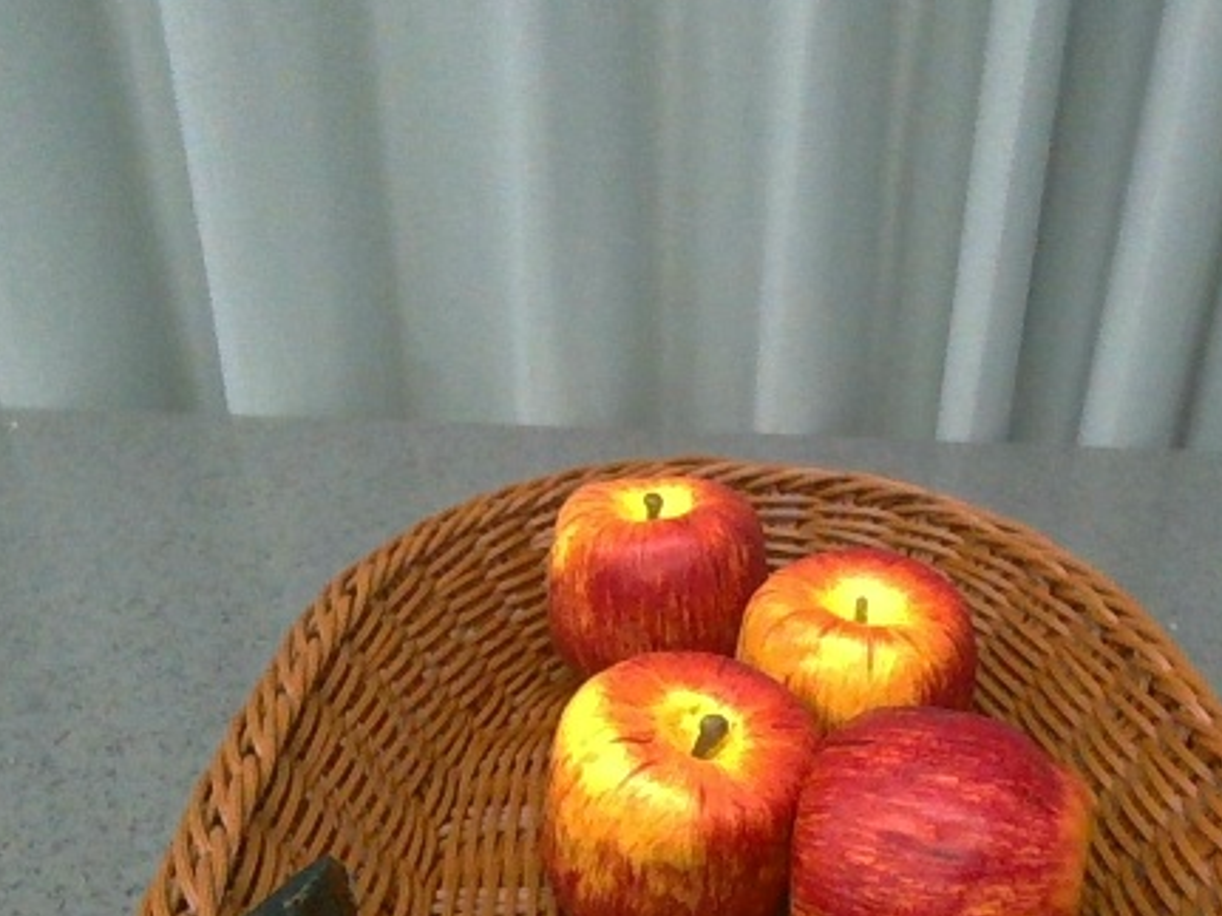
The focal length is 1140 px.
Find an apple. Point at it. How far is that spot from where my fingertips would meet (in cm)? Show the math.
Where the fingertips would meet: pixel (823, 837), depth ≈ 10.2 cm
Apple: pixel (939, 840), depth ≈ 22.5 cm
Ahead = object depth - fingertip depth = 22.5 - 10.2 = 12.3 cm
Right of the fingertips ≈ 3.6 cm
Down from the fingertips ≈ 2.3 cm
Straight-line distance = √(ahead² + right² + down²) = √(12.3² + 3.6² + 2.3²) = 13.0 cm
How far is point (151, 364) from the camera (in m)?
0.665
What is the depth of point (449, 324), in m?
0.641
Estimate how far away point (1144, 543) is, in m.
0.525
